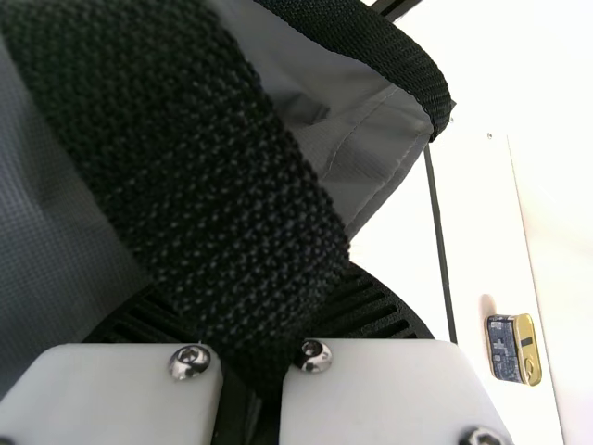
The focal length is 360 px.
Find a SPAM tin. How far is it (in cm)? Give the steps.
Pixel: (516, 349)
Edges: (508, 315), (517, 382)
Span in the image = √((517 - 508)² + (382 - 315)²) = 68 px
True span ≈ 9.2 cm
Distance from the camera = focal length × true span / span in the image = 360 × 9.2 / 68 = 48.7 cm
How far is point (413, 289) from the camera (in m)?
0.460
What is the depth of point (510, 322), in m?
0.506
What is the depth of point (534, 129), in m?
0.687
